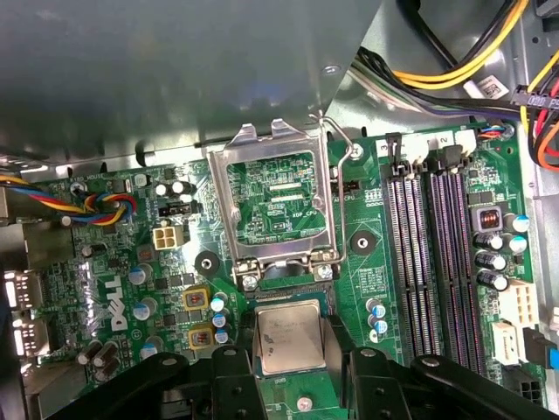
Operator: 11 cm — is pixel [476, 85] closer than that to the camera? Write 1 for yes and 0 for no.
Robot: 0
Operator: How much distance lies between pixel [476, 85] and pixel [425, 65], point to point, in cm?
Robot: Around 2.7 cm.
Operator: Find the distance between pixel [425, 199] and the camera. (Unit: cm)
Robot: Around 16.3 cm.
